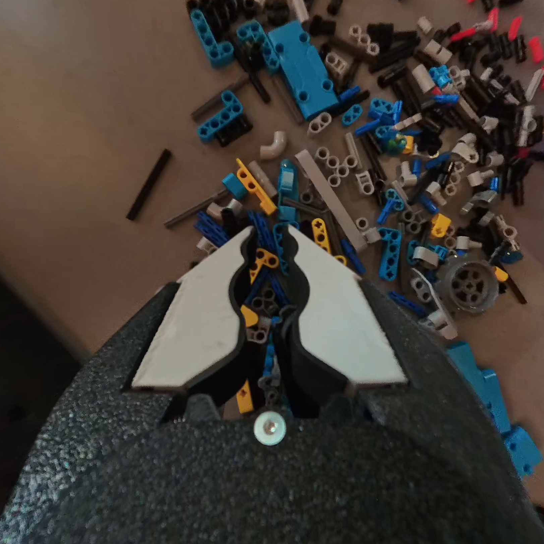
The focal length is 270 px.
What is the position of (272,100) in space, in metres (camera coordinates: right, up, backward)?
(0.001, 0.108, -0.163)

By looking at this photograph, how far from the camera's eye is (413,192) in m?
0.164

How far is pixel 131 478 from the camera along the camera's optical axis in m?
0.048

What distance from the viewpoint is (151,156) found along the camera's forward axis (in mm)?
160

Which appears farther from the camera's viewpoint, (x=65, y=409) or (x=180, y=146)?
(x=180, y=146)

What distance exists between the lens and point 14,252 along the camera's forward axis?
15.7 cm

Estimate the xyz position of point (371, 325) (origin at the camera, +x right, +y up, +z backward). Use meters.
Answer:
(0.029, -0.015, -0.079)

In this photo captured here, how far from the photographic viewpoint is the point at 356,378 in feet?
0.215

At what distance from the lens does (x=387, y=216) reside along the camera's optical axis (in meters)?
0.166

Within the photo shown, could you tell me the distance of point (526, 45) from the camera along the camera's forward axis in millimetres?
171

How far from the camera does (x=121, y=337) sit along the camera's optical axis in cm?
7.6

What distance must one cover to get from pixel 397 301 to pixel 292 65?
0.520 ft

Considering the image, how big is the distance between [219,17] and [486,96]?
0.171 metres

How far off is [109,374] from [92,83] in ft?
0.584

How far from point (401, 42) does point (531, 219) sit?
0.145 m

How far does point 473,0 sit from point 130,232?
0.269 m

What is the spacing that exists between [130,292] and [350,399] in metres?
0.143

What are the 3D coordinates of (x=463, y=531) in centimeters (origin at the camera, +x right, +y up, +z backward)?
(2.8, -3.8, -4.2)

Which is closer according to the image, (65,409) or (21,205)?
(65,409)

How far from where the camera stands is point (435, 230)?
166 mm

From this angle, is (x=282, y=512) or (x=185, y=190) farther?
(x=185, y=190)
